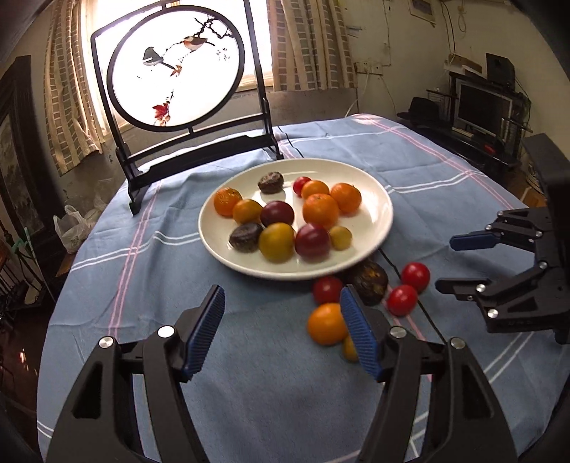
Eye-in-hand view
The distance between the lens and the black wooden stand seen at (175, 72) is 316 mm.
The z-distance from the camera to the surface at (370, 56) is 886 mm.
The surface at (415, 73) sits 949 mm from the camera.
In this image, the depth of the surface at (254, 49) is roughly 333 mm.
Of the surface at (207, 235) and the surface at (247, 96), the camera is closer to the surface at (207, 235).
